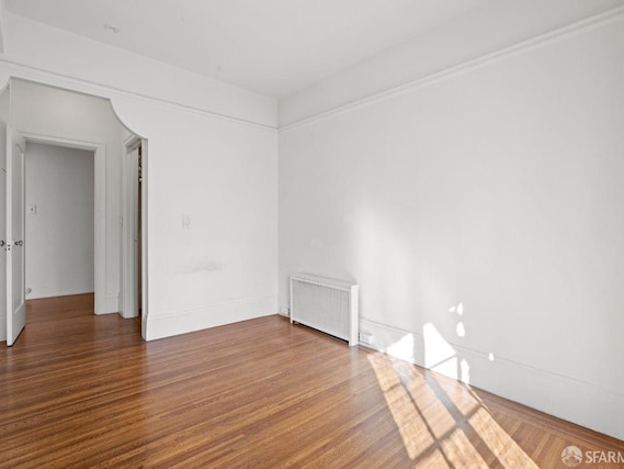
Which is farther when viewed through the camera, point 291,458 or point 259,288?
point 259,288

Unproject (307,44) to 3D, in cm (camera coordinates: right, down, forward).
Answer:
(-5, -175, 319)

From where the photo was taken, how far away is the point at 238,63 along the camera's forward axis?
3.55 metres

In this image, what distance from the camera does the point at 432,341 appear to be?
114 inches

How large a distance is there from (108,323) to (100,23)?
3.18 meters

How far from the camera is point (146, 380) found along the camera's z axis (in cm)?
260

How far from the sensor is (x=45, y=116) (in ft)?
13.6

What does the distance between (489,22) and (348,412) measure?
9.49 ft

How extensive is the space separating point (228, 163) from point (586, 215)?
339cm

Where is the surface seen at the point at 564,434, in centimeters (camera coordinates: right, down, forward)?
(145, 115, 206)

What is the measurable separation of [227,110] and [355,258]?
2.31m

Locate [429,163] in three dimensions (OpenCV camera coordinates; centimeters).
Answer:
(98, -60, 294)

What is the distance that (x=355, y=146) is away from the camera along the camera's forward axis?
3572 millimetres

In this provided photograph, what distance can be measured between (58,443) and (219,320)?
2244mm

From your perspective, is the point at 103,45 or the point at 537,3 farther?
the point at 103,45

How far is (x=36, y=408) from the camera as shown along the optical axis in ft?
7.09

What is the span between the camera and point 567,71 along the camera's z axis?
222cm

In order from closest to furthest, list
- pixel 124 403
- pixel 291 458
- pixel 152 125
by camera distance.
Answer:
pixel 291 458
pixel 124 403
pixel 152 125

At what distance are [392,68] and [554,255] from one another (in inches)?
81.6

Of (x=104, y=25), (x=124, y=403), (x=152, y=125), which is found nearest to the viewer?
(x=124, y=403)

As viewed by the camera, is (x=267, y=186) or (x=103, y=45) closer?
(x=103, y=45)

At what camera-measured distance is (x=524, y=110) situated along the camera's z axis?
2.40 m

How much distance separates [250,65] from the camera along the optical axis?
3599mm
